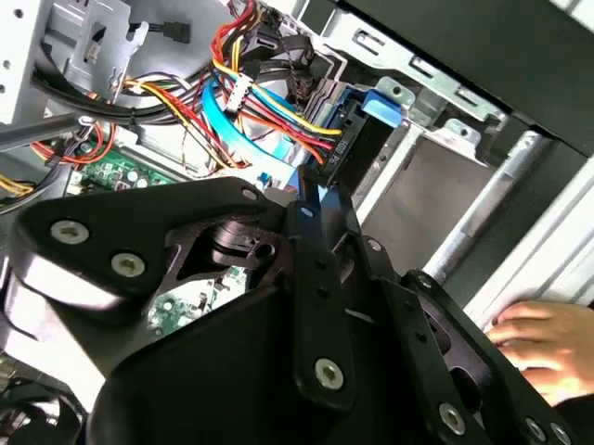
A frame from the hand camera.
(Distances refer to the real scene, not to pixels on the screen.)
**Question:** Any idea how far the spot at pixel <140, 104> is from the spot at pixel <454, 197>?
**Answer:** Estimated: 23.7 cm.

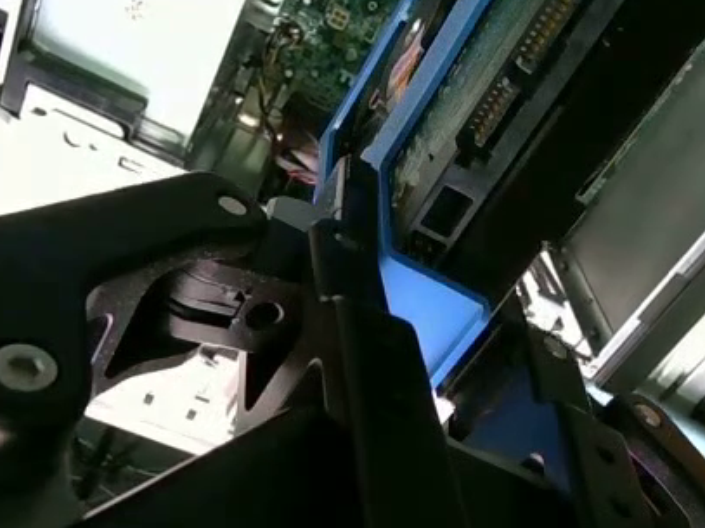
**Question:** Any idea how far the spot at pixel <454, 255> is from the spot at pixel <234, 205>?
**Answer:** Estimated: 4.9 cm.

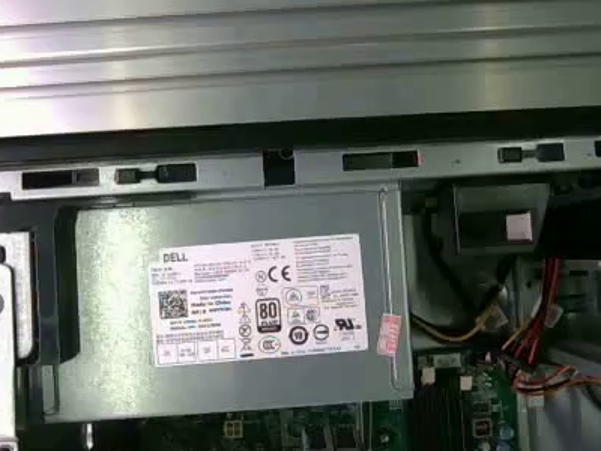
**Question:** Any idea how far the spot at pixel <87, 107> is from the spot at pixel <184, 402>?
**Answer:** Estimated: 23.2 cm.

